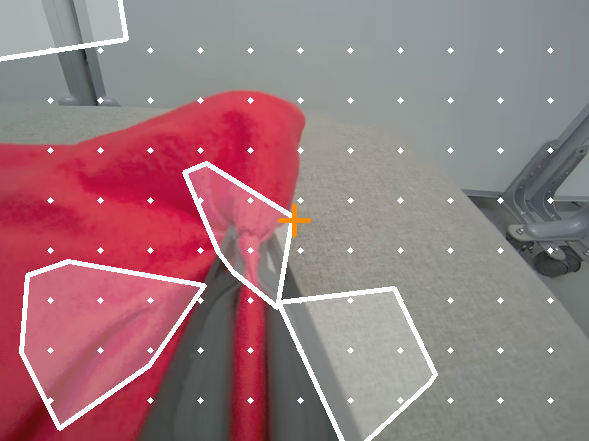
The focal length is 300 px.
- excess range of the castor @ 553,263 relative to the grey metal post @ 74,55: 0.29 m.
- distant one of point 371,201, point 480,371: Point 371,201.
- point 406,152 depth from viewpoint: 0.31 m.
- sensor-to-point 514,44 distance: 0.58 m.
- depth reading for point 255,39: 0.49 m.
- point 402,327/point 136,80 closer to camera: Point 402,327.
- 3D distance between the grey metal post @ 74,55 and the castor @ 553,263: 1.07 m.
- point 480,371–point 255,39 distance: 0.53 m.
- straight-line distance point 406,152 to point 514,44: 0.47 m.
